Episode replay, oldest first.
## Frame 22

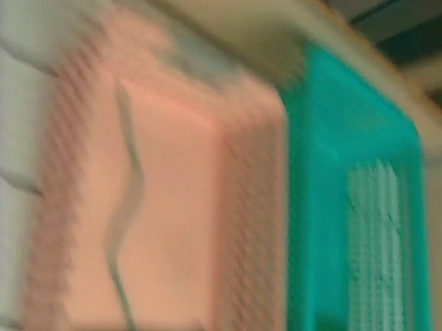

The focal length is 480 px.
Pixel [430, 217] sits 84.5 centimetres from the camera.
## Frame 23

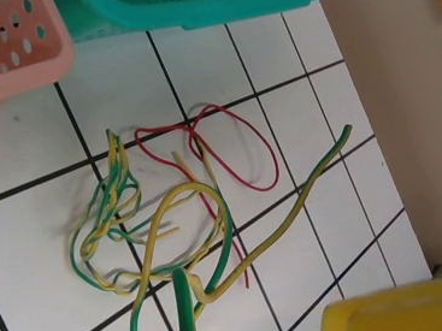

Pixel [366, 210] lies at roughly 55.3 centimetres from the camera.
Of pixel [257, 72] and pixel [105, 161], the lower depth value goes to pixel [105, 161].
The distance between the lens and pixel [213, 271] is 37.0 centimetres.
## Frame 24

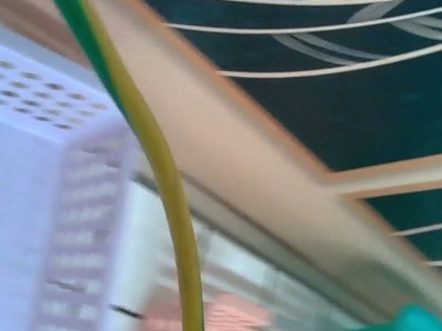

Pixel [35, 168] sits 31.3 centimetres from the camera.
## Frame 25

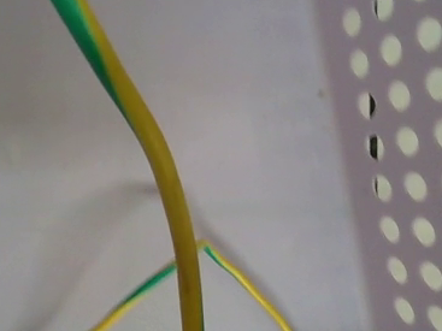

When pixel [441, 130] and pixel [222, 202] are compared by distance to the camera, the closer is pixel [441, 130].
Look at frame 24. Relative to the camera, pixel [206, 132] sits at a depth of 36.7 centimetres.
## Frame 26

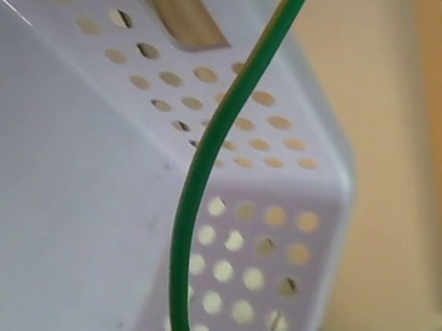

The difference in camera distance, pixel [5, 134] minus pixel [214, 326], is -4.3 centimetres.
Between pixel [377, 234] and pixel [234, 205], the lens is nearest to pixel [234, 205].
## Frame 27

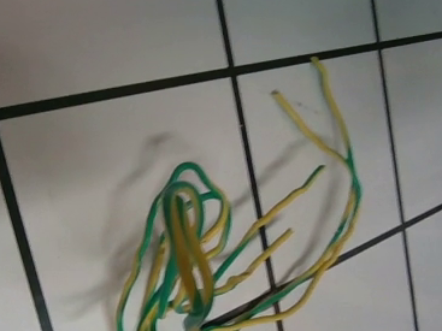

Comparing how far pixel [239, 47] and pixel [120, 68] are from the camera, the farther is pixel [239, 47].
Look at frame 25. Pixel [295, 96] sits 18.2 centimetres from the camera.
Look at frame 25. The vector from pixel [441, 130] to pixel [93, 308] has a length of 12.1 centimetres.
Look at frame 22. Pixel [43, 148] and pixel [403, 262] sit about 46.1 centimetres from each other.
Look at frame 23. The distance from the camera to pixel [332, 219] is 50.0 centimetres.
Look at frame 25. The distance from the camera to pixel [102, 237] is 15.5 centimetres.
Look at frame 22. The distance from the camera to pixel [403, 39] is 55.9 centimetres.
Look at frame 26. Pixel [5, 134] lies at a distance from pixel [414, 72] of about 16.5 centimetres.
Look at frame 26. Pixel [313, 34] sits 21.5 centimetres from the camera.
